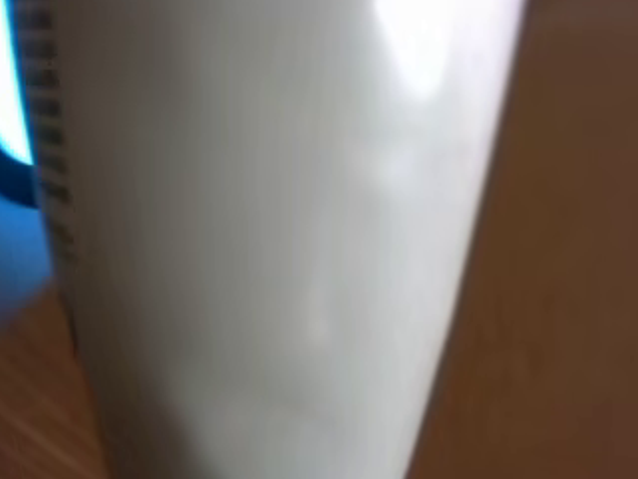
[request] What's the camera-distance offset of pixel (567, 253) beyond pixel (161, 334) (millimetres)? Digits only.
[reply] 255
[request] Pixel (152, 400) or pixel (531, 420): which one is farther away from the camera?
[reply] pixel (531, 420)
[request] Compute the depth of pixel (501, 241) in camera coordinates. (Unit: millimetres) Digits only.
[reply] 318
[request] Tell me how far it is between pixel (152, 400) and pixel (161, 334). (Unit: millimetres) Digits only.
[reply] 7
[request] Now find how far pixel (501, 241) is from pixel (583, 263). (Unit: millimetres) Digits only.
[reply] 38
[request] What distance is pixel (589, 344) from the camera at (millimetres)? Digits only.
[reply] 345
